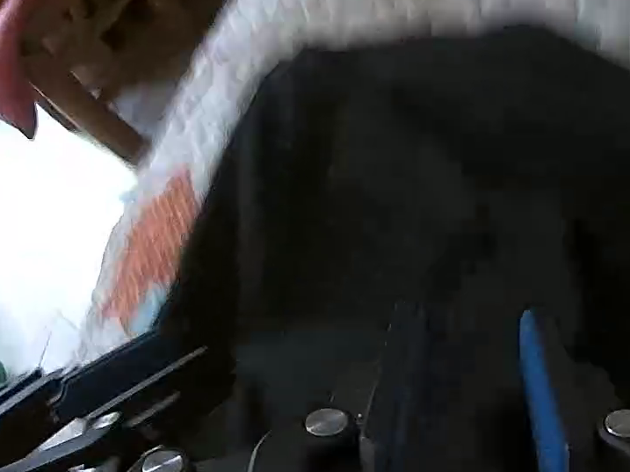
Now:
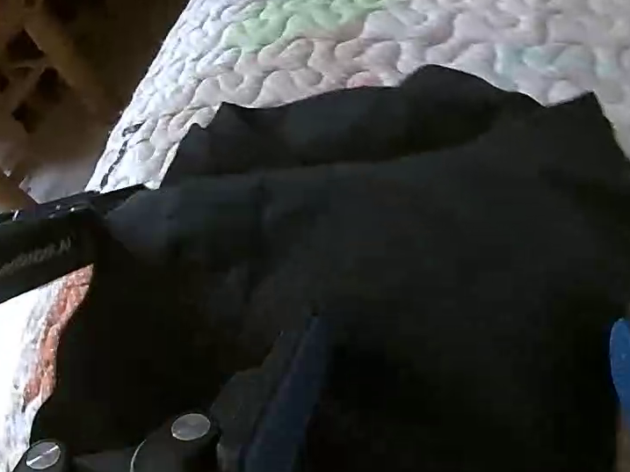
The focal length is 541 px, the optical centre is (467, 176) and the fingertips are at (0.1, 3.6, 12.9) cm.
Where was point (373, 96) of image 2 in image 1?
[460, 48]
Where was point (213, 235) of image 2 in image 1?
[302, 178]
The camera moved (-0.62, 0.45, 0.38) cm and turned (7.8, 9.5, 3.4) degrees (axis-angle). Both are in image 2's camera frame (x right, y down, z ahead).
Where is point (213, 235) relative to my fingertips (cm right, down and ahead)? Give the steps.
Same point in image 1: (302, 178)
Lens distortion: too large to triangulate
Depth by eye ≈ 15.1 cm
Right of the camera ≈ -7.7 cm
Down from the camera ≈ 1.8 cm
Offset = (right, down, depth) - fingertips = (-7.7, 1.8, 15.1) - (0.1, 3.6, 12.9) = (-7.8, -1.8, 2.2) cm
Is that point where the fingertips would close? no
